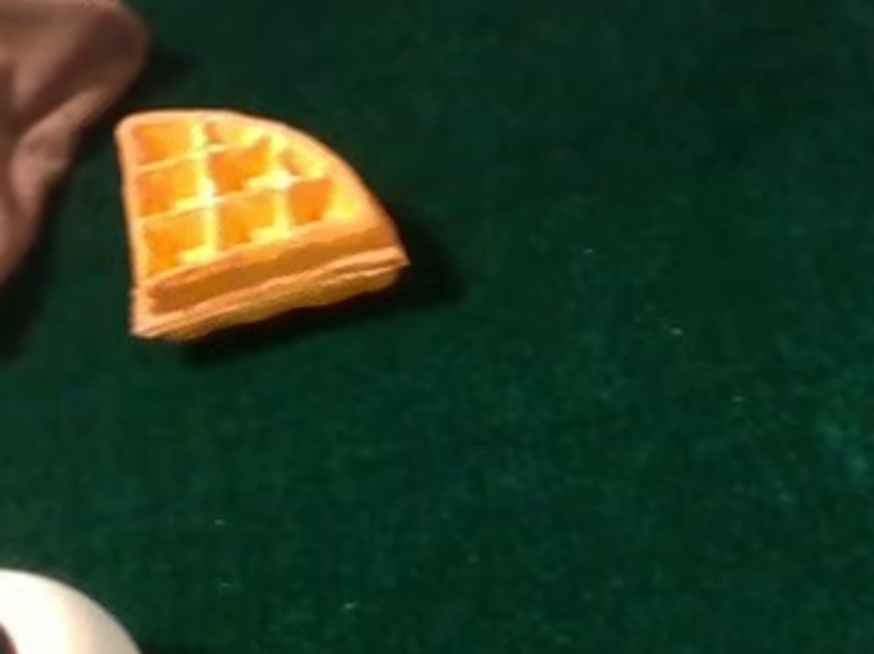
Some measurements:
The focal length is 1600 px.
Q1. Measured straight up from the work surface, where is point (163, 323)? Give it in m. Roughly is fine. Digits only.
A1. 0.02

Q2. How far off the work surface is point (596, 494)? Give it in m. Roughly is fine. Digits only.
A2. 0.00

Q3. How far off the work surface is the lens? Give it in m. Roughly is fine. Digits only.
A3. 0.39

